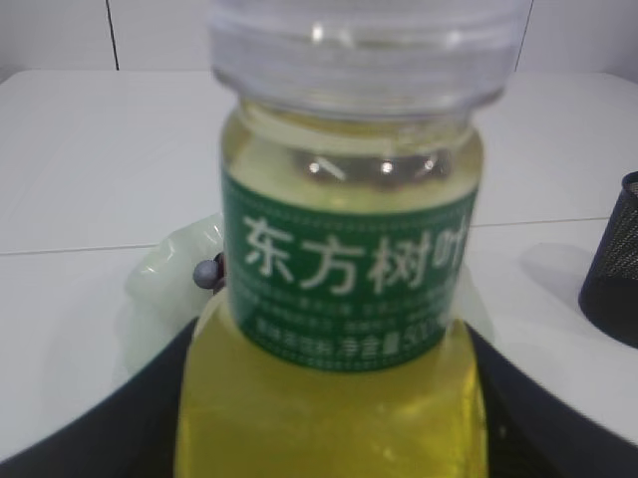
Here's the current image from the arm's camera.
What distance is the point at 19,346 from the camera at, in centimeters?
About 32.4 centimeters
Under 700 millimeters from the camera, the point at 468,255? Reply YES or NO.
YES
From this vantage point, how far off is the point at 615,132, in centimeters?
About 74.3 centimeters
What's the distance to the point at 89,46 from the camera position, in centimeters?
About 88.0 centimeters
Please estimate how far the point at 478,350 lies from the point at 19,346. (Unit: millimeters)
About 325 millimeters
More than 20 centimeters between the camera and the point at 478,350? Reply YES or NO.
NO
